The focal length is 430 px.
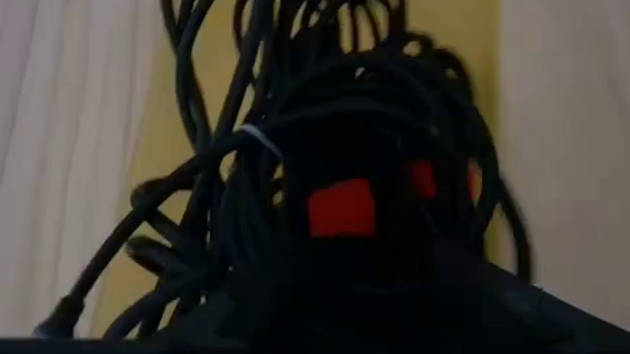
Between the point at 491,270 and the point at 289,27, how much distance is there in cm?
11.6

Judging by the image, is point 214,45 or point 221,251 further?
point 214,45

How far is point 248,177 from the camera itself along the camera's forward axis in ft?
0.427

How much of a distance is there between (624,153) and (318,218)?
0.129m

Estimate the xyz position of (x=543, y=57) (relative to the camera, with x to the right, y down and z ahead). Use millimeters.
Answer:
(103, -54, 187)

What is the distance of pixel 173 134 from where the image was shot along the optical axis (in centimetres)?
24.8

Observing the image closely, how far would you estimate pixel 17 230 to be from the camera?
0.873ft

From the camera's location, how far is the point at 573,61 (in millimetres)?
182

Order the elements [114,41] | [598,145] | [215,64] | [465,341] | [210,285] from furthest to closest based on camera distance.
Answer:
[114,41], [215,64], [598,145], [210,285], [465,341]

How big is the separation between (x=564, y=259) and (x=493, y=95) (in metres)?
0.077

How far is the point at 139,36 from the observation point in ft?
0.932

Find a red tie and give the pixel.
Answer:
(341,208)

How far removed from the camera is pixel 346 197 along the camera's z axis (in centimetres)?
12.9

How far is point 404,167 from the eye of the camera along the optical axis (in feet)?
0.441

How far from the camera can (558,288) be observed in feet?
0.516

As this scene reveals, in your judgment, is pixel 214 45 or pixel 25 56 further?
pixel 25 56

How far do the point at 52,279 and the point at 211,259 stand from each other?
0.168 m

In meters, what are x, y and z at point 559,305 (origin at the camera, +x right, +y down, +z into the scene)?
(0.041, 0.022, 0.069)
